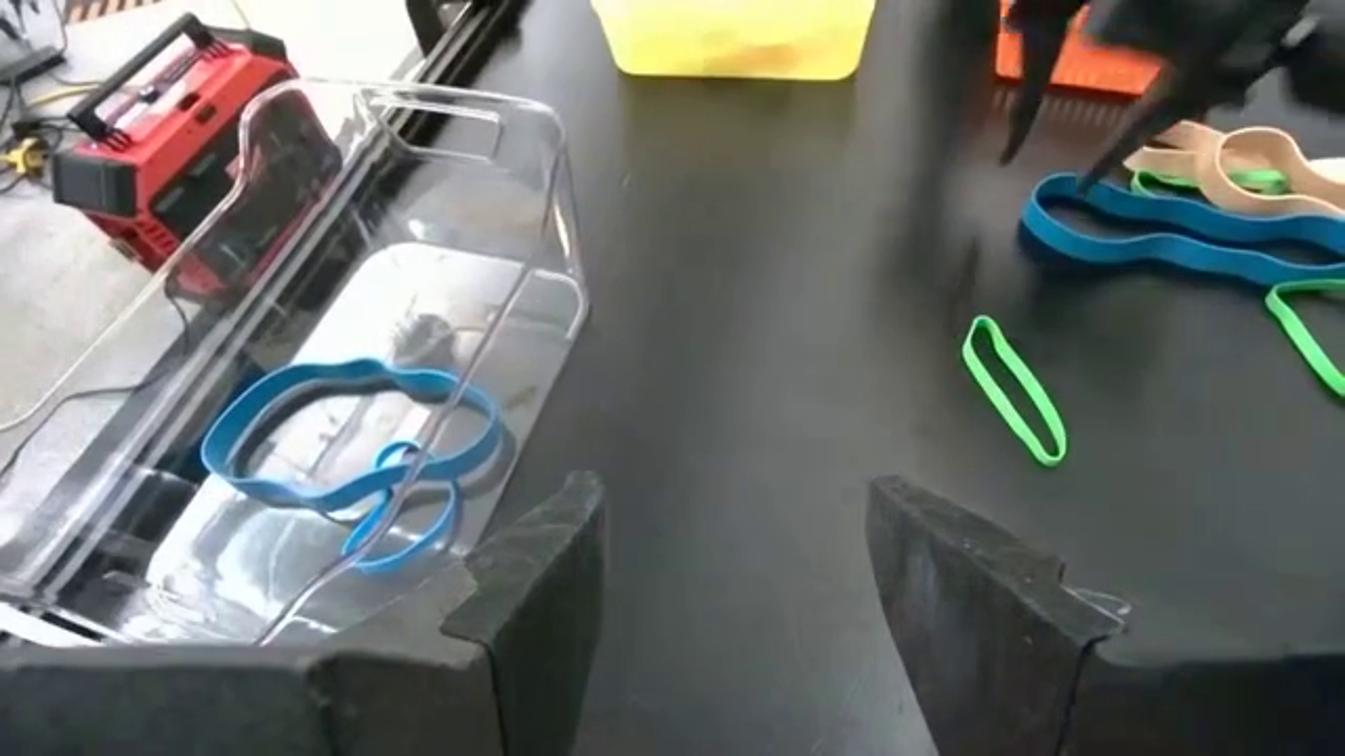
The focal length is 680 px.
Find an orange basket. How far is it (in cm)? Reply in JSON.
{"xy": [1095, 70], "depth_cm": 41.4}
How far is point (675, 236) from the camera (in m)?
0.40
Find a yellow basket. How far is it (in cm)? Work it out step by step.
Location: (675, 38)
Endpoints: (608, 39), (864, 39)
Span in the image = 864 - 608 = 256 px
Actual span: about 17.0 cm
Depth = focal length * actual span / span in the image = 680 * 17.0 / 256 = 45.2 cm
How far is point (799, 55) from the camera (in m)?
0.45
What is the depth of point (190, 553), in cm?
31.7
